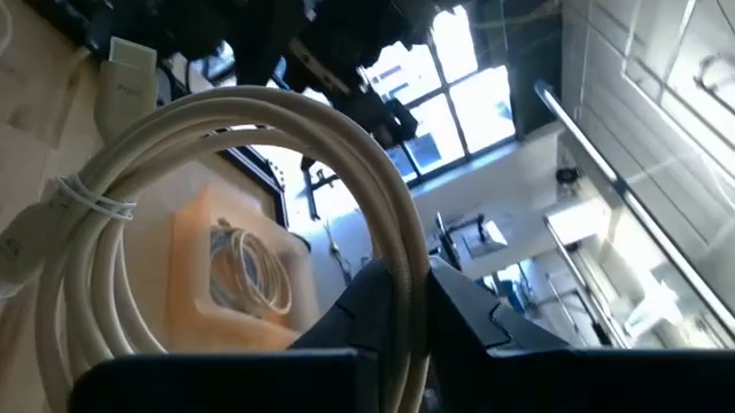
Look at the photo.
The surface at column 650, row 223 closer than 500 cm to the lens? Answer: yes
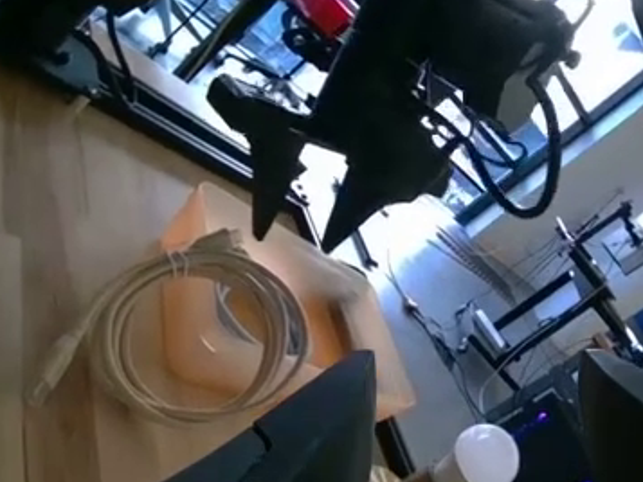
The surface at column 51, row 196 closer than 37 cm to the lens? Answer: no
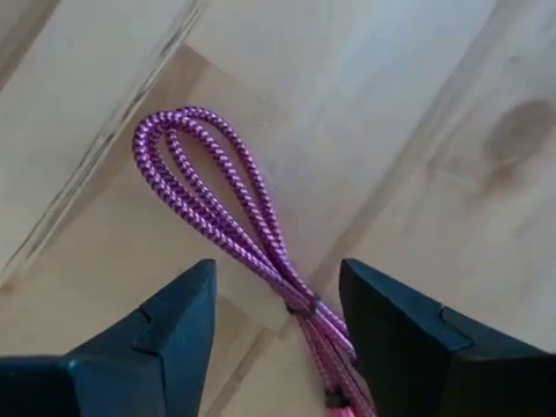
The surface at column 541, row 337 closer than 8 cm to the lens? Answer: no
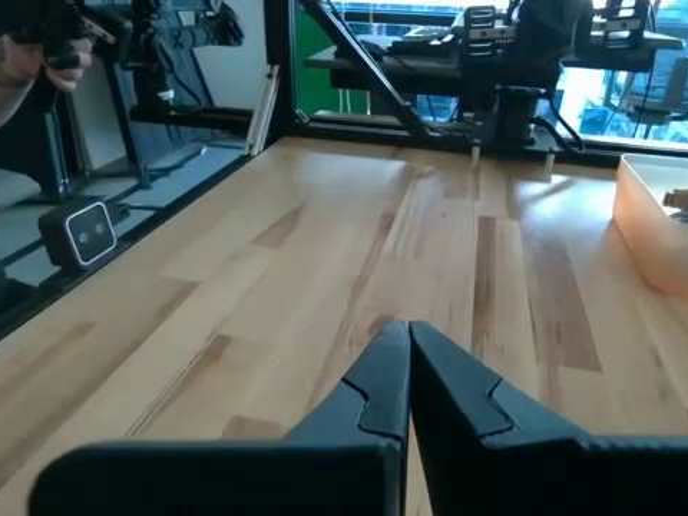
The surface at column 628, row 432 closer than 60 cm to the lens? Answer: yes
